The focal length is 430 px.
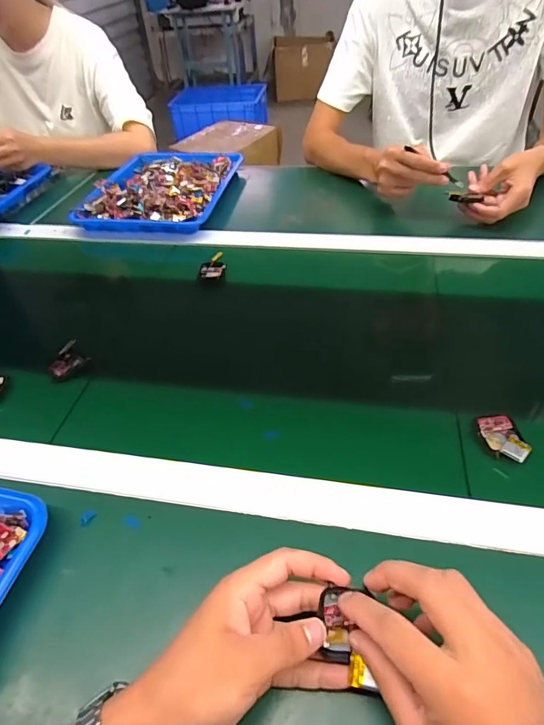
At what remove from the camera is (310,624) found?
0.892ft

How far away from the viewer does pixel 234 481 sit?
0.42 m

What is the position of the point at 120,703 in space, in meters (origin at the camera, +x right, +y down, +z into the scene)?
(-0.084, 0.190, 0.242)

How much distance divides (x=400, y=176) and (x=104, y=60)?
2.231 feet

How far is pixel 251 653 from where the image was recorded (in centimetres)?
24.6

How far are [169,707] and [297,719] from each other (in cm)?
9.8

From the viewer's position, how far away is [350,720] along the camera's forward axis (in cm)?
27.7

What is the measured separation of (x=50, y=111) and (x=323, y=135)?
0.62 meters

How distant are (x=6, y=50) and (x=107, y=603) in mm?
1110

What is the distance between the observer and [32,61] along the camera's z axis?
919 millimetres

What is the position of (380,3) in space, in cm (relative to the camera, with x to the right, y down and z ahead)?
(19.3, -63.6, 76.9)

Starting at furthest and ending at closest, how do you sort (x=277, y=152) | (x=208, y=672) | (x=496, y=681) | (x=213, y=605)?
(x=277, y=152) > (x=213, y=605) > (x=208, y=672) > (x=496, y=681)

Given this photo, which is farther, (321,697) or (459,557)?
(459,557)

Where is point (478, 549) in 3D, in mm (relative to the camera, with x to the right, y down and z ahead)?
(164, 148, 345)

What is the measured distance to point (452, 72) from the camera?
787 millimetres

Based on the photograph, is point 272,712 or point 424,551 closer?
point 272,712

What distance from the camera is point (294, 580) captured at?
0.29 m

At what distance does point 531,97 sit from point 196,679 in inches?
41.42

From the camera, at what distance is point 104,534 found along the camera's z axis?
372 millimetres

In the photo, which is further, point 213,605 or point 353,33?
point 353,33

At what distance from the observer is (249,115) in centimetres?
235.7

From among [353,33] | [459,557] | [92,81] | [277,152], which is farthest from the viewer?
[277,152]

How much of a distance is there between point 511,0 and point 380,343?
657 millimetres
